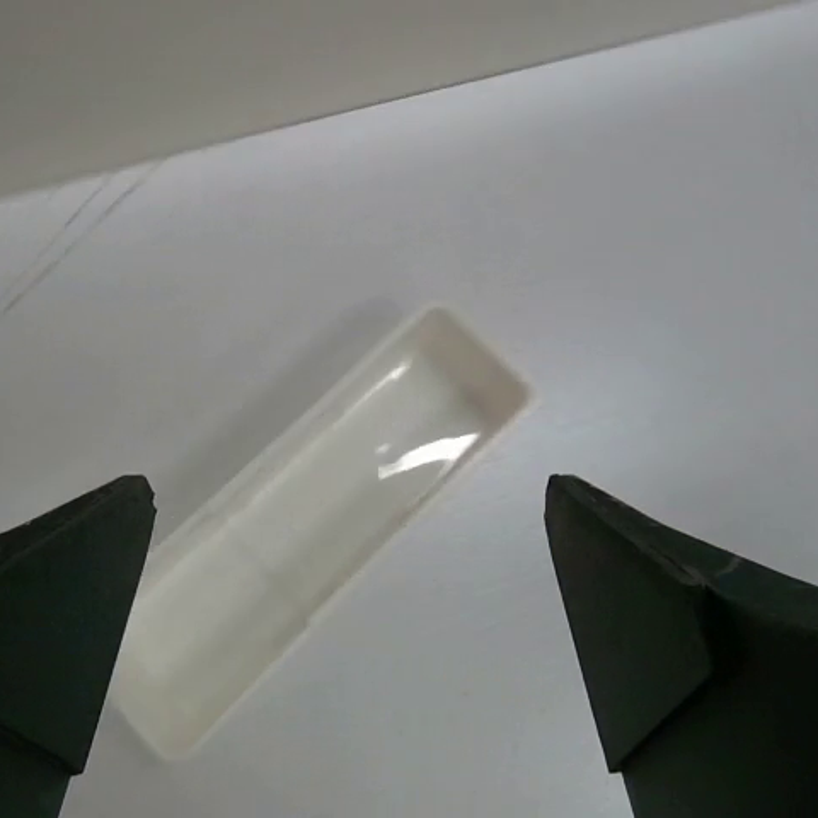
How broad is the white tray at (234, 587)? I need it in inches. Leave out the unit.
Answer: 4.1
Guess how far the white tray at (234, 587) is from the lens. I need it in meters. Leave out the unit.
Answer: 0.443
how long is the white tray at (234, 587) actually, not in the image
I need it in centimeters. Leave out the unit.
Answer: 35.1
